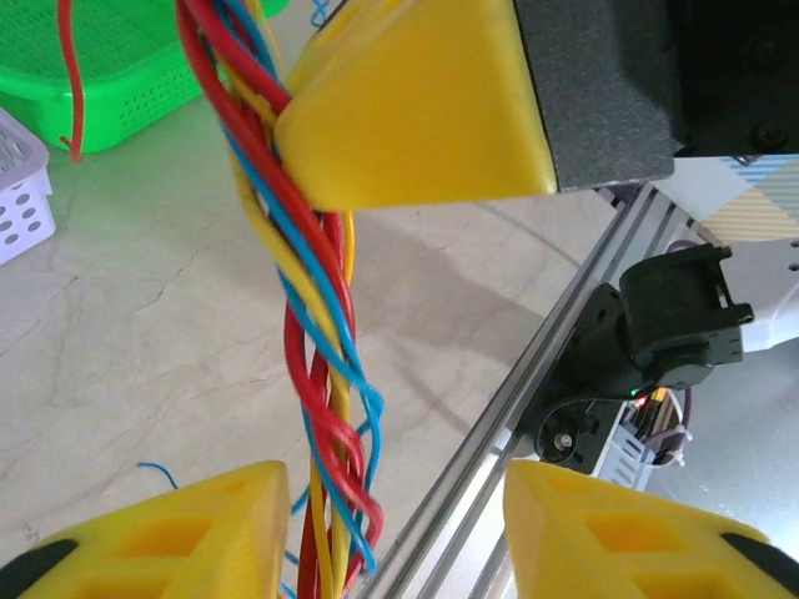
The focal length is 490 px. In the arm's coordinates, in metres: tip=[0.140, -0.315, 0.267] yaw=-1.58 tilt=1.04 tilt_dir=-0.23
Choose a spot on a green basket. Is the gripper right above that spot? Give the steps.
Green basket: pixel (137, 75)
Going straight down, the gripper lands at: (381, 494)
Error right in the picture ≈ -0.118 m
Error up in the picture ≈ 0.264 m
Picture right, in the arm's axes = (cos(yaw), sin(yaw)) = (cos(-1.58), sin(-1.58)) = (-0.009, -1.000)
Picture up, in the arm's axes = (-sin(yaw), cos(yaw)) = (1.000, -0.009)
Move = error right × picture right + error up × picture up = -0.118 × (-0.009, -1.000) + 0.264 × (1.000, -0.009) = (0.265, 0.116) m
Goal = tip + move = (0.140, -0.315) + (0.265, 0.116) = (0.405, -0.199) m
Distance to move = √(0.265² + 0.116²) = 0.289 m
Lined up (within 0.02 m)? 0.289 ≥ 0.02, so no
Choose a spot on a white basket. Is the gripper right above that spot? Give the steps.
White basket: pixel (26, 217)
Going straight down, the gripper lands at: (381, 494)
Error right in the picture ≈ -0.166 m
Error up in the picture ≈ 0.183 m
Picture right, in the arm's axes = (cos(yaw), sin(yaw)) = (cos(-1.58), sin(-1.58)) = (-0.009, -1.000)
Picture up, in the arm's axes = (-sin(yaw), cos(yaw)) = (1.000, -0.009)
Move = error right × picture right + error up × picture up = -0.166 × (-0.009, -1.000) + 0.183 × (1.000, -0.009) = (0.184, 0.164) m
Goal = tip + move = (0.140, -0.315) + (0.184, 0.164) = (0.324, -0.151) m
Distance to move = √(0.184² + 0.164²) = 0.246 m
Lined up (within 0.02 m)? 0.246 ≥ 0.02, so no
